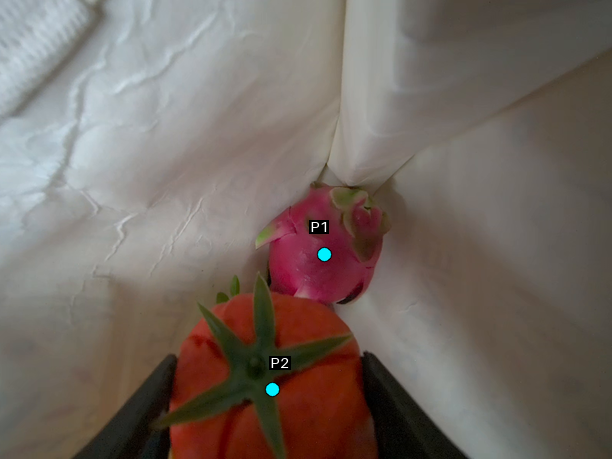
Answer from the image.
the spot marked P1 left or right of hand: right
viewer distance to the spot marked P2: 7.0 centimeters
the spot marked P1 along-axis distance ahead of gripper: 7.7 centimeters
